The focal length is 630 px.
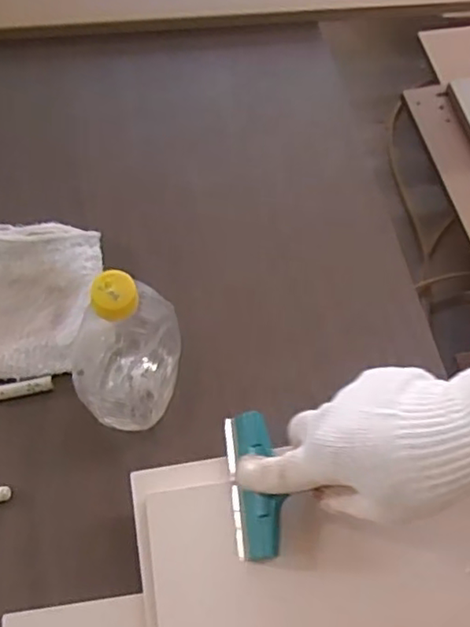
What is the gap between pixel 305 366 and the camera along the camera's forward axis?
2.016ft

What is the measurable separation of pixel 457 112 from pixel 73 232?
2.620 feet

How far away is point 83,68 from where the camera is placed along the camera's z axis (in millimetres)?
741

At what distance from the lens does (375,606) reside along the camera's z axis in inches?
16.33

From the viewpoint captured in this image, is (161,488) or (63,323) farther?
(63,323)

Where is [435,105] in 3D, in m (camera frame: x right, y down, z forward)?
(0.355, -0.366, 1.128)

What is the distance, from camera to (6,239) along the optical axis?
61.5 centimetres

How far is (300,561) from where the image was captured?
0.421 metres

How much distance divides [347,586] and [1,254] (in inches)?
17.09

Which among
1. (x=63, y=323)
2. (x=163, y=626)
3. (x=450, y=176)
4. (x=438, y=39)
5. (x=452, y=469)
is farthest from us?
(x=438, y=39)

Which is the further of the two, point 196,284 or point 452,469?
point 196,284

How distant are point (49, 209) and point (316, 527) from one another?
40.6 cm

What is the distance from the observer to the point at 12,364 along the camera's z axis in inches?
22.63

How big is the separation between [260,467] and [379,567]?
0.111 metres

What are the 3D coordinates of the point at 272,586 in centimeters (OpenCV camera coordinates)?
(2.5, 18.5, 41.7)

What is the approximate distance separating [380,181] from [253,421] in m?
1.137

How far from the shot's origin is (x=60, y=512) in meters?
0.525

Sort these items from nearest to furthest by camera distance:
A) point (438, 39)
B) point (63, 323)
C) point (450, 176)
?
point (63, 323)
point (450, 176)
point (438, 39)

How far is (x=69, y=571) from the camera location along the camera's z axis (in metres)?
0.496

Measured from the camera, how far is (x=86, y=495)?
0.532m

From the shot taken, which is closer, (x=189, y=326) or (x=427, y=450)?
(x=427, y=450)

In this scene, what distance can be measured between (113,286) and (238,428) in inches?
5.42

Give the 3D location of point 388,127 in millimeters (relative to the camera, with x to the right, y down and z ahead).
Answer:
(379, -458, 1571)
